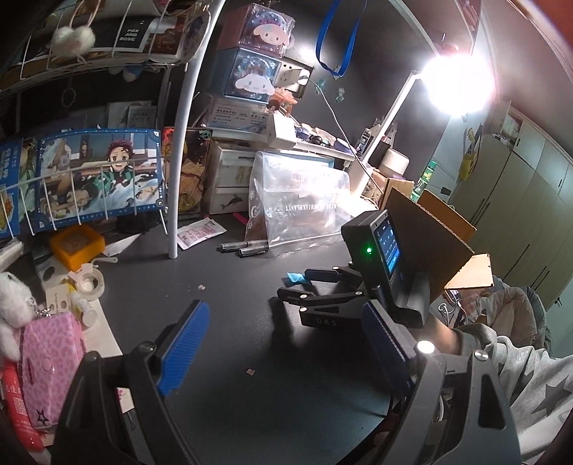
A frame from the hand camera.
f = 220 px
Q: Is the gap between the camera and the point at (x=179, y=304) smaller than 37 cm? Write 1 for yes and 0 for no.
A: 1
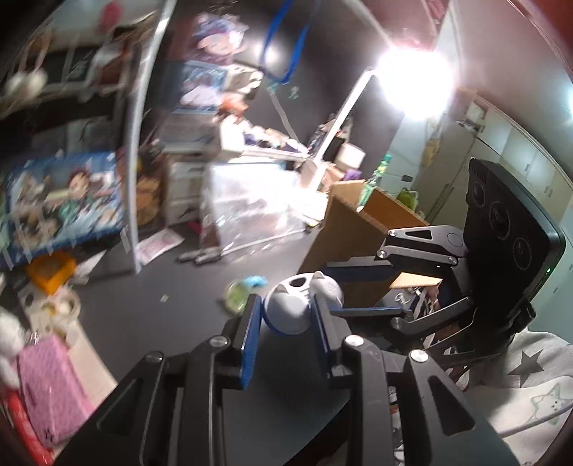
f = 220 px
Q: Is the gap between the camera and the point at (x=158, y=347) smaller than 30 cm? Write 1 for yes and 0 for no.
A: 1
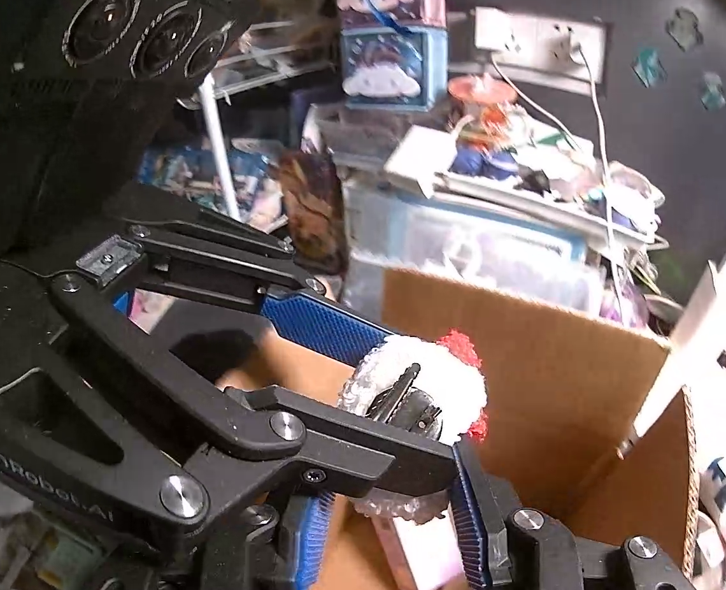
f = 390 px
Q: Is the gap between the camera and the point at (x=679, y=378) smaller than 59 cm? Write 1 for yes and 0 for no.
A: 1
